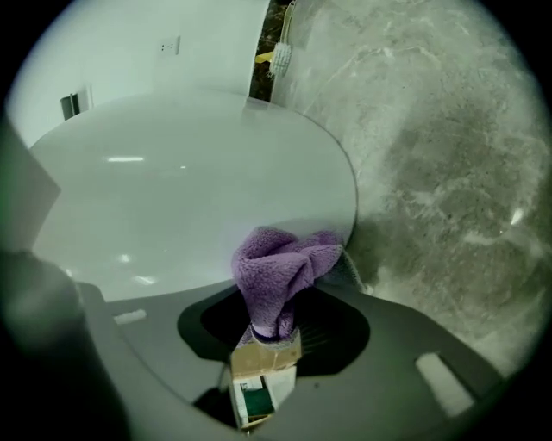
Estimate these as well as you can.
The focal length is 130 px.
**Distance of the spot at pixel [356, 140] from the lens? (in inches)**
4.7 inches

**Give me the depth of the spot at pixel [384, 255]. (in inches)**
3.9 inches

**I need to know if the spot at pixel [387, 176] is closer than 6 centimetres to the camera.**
No

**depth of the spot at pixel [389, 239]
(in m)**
0.095 metres

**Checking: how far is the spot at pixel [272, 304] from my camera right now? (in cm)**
7.0 centimetres

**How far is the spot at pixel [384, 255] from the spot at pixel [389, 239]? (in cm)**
1.6 centimetres

